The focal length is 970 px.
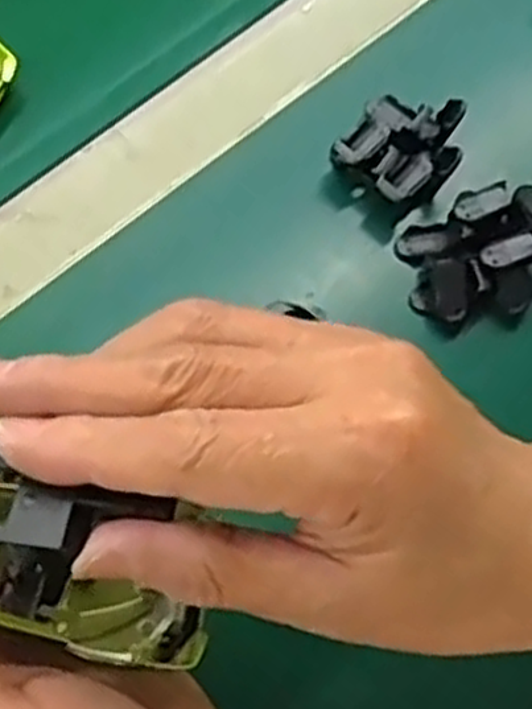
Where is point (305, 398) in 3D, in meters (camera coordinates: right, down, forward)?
(0.008, 0.010, 0.217)

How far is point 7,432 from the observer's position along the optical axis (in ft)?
0.711

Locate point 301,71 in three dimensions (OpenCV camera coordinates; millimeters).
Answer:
(15, -122, 428)

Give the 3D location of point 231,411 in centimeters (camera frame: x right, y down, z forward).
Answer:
(-0.8, 1.3, 21.6)

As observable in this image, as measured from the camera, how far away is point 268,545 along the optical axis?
0.739ft

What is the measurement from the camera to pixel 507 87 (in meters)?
0.440

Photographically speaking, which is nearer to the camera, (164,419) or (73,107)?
(164,419)

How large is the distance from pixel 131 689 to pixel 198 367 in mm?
104

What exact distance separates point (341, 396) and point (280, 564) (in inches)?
1.66

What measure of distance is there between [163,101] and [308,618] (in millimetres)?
257

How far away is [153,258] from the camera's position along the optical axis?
392mm

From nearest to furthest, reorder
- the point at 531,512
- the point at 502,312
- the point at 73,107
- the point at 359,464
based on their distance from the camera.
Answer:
the point at 359,464, the point at 531,512, the point at 502,312, the point at 73,107

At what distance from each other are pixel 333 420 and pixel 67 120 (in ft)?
0.873

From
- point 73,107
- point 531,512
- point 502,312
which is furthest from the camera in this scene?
point 73,107

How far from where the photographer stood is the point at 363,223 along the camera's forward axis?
0.414 metres

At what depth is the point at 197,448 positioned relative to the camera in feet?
0.684

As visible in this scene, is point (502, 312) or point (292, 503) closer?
point (292, 503)

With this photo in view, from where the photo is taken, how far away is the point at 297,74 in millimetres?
427

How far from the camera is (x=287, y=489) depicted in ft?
0.682

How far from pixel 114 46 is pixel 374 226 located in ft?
0.481

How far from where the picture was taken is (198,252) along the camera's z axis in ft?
1.297

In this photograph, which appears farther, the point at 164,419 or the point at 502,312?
the point at 502,312

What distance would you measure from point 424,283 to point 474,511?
0.178 metres
